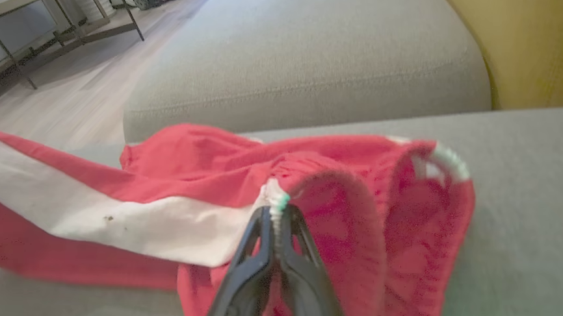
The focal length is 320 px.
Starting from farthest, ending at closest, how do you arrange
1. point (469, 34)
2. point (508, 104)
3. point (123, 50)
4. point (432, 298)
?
point (123, 50), point (469, 34), point (508, 104), point (432, 298)

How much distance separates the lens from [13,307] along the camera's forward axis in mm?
190

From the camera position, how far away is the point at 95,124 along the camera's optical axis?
1326 mm

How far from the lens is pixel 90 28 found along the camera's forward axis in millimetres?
2752

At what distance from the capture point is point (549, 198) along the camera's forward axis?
6.83 inches

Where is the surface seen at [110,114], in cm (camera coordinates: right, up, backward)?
(-73.0, 18.5, -136.4)

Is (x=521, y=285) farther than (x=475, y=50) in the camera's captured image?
No

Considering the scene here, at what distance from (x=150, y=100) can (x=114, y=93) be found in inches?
47.15

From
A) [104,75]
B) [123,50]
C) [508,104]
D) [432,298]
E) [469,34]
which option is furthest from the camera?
[123,50]

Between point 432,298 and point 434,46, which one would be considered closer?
point 432,298

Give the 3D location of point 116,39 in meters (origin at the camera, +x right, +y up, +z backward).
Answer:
(-1.187, 0.846, -2.339)

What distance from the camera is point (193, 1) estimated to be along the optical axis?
269.7 cm

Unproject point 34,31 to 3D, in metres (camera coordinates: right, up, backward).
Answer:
(-1.730, 0.888, -2.238)

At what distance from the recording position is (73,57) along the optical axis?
7.400 feet

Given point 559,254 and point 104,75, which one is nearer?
point 559,254

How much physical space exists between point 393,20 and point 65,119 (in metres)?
1.491

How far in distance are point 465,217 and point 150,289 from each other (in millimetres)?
172

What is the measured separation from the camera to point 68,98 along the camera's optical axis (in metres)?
1.637

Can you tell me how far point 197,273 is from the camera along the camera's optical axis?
0.146 metres

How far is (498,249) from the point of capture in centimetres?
15.5

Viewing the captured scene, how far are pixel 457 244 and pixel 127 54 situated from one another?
218.6cm

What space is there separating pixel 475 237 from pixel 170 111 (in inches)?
17.30

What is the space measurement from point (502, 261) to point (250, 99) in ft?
1.213
